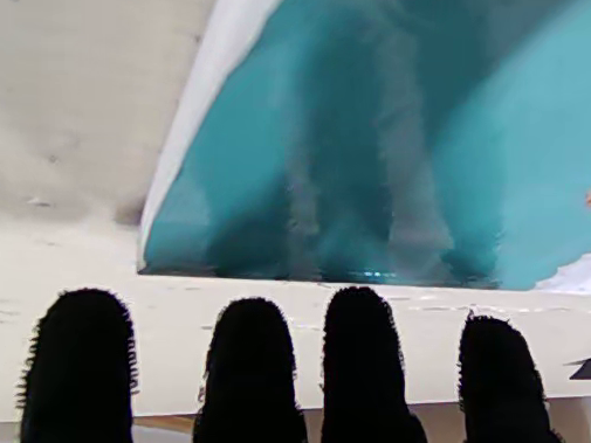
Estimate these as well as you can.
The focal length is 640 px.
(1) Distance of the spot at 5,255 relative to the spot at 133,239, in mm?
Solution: 33 mm.
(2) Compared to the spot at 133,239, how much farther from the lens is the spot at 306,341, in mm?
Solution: 110 mm.
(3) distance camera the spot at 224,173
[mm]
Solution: 123 mm.
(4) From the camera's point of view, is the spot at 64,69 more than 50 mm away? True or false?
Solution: True.
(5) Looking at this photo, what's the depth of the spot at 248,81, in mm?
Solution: 94 mm.
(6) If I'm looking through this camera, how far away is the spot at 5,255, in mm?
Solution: 173 mm.
